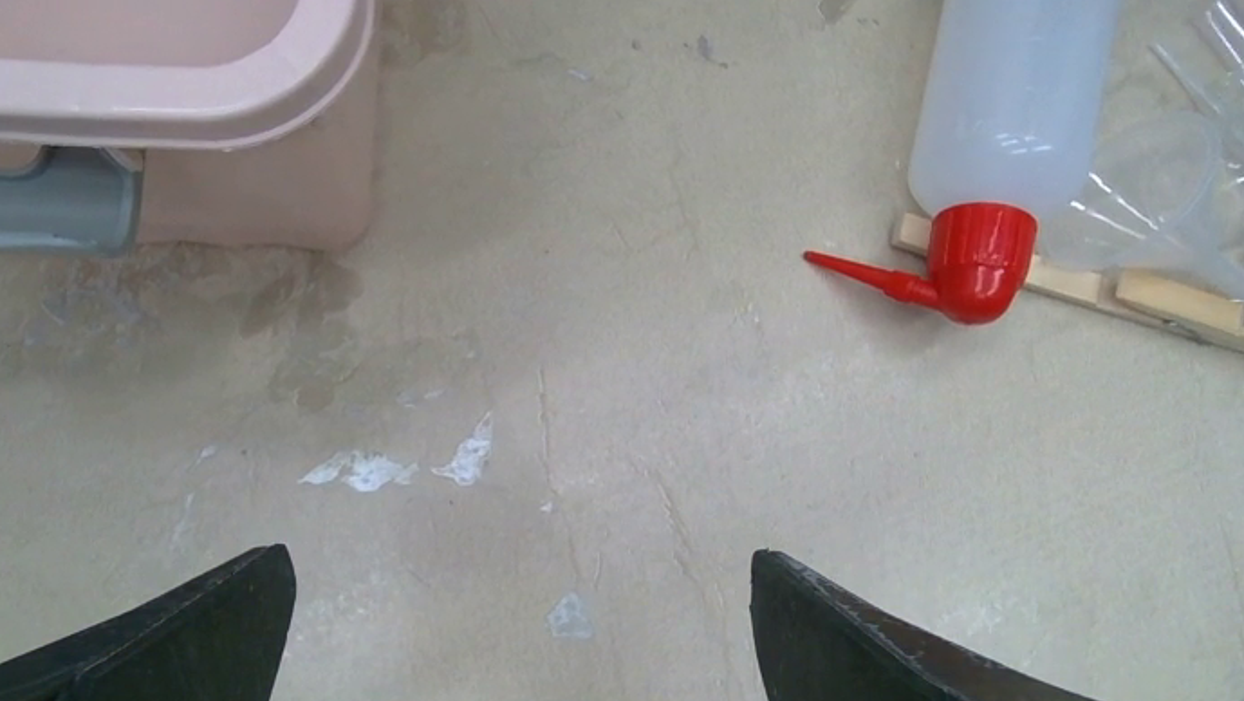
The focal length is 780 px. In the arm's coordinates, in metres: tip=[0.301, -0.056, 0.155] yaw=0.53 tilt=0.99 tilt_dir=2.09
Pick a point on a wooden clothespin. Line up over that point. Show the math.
Wooden clothespin: at (1140, 297)
Spot straight below the gripper: (527, 560)
Offset right in the picture ≈ 0.237 m
Offset up in the picture ≈ 0.101 m
Picture right, in the arm's axes = (cos(yaw), sin(yaw)) = (cos(0.53), sin(0.53)) = (0.863, 0.506)
Picture up, in the arm's axes = (-sin(yaw), cos(yaw)) = (-0.506, 0.863)
Move = offset right × picture right + offset up × picture up = 0.237 × (0.863, 0.506) + 0.101 × (-0.506, 0.863) = (0.153, 0.207) m
New position = tip + move = (0.301, -0.056) + (0.153, 0.207) = (0.454, 0.151) m
Distance to move = √(0.153² + 0.207²) = 0.257 m
Lined up to begin with (within 0.02 m)? 0.257 ≥ 0.02, so no
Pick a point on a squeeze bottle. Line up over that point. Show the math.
Squeeze bottle: at (1022, 47)
Spot straight below the gripper: (527, 560)
Offset right in the picture ≈ 0.171 m
Offset up in the picture ≈ 0.177 m
Picture right, in the arm's axes = (cos(yaw), sin(yaw)) = (cos(0.53), sin(0.53)) = (0.863, 0.506)
Picture up, in the arm's axes = (-sin(yaw), cos(yaw)) = (-0.506, 0.863)
Move = offset right × picture right + offset up × picture up = 0.171 × (0.863, 0.506) + 0.177 × (-0.506, 0.863) = (0.058, 0.239) m
New position = tip + move = (0.301, -0.056) + (0.058, 0.239) = (0.359, 0.183) m
Distance to move = √(0.058² + 0.239²) = 0.246 m
Lined up to begin with (within 0.02 m)? 0.246 ≥ 0.02, so no
